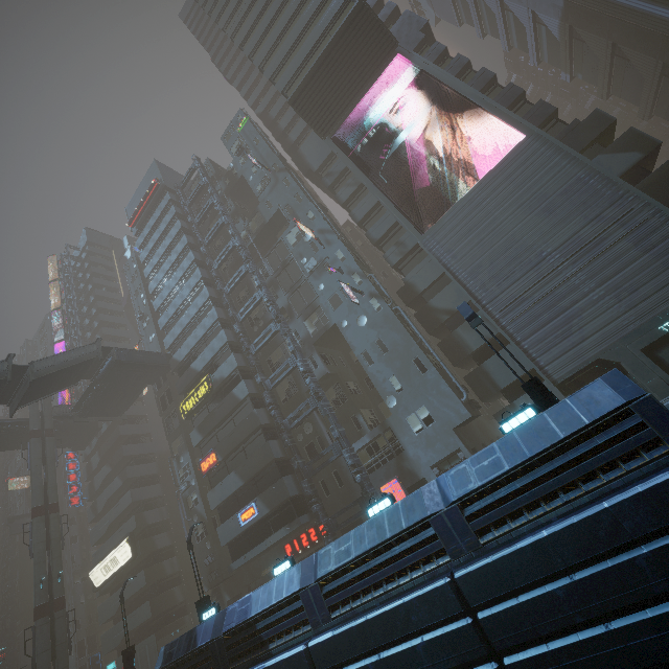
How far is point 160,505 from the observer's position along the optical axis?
4284cm

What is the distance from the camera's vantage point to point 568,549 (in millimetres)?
7691

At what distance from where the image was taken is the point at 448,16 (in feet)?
190

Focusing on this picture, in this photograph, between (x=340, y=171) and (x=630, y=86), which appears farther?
(x=630, y=86)

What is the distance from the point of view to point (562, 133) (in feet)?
72.1

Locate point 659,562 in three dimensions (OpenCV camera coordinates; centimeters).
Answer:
(664, 467, 684)

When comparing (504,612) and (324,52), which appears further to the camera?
(324,52)

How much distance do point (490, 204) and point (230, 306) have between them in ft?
80.3

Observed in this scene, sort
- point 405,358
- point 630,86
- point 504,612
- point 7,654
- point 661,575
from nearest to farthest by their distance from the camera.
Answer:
1. point 661,575
2. point 504,612
3. point 405,358
4. point 630,86
5. point 7,654

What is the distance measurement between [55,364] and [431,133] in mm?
46552

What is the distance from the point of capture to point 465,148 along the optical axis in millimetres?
42688

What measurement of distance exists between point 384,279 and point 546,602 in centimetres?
3485

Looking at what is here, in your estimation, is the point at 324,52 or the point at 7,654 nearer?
the point at 324,52

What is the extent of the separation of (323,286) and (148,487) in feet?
116

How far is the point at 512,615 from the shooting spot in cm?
809

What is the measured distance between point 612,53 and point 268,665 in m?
60.9

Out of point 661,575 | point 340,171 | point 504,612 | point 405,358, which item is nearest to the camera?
point 661,575

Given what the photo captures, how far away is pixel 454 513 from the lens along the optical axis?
9578mm

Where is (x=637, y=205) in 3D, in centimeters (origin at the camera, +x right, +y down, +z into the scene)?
(1518, -648, 1678)

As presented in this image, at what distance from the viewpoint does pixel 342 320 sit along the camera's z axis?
28.0 m

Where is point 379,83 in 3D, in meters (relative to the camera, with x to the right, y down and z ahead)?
(6.63, -36.66, 48.78)

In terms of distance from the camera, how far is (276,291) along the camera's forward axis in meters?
33.1

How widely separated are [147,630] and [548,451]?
48485 mm
